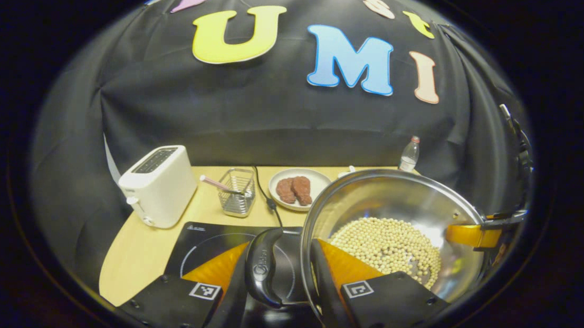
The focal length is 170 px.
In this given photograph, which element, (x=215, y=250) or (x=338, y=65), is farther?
(x=338, y=65)

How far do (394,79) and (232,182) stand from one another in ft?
2.55

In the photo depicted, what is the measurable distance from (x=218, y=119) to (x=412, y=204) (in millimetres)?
643

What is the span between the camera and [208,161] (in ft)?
2.17

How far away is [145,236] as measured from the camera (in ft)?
0.98

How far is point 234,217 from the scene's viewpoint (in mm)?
434

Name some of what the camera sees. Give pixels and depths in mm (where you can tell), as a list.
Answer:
- wire basket [237, 190]
- pot [390, 198]: 221 mm
- white toaster [158, 185]: 306 mm
- induction cooktop [205, 240]: 289 mm
- water bottle [409, 155]
- black loop handle [262, 267]: 90 mm

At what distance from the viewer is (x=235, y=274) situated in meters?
0.08

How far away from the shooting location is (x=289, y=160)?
701mm

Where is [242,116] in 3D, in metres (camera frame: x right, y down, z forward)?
(-0.177, -0.202, 0.578)

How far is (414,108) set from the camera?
23.48 inches

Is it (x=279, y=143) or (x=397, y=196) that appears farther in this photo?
(x=279, y=143)

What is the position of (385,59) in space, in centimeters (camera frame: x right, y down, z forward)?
(39.5, -49.3, 48.1)

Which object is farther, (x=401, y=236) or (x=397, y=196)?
(x=397, y=196)

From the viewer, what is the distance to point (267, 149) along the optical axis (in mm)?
663

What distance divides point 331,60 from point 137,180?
73.0 centimetres

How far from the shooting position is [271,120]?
1.975 feet

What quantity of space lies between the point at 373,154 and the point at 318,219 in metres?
0.66
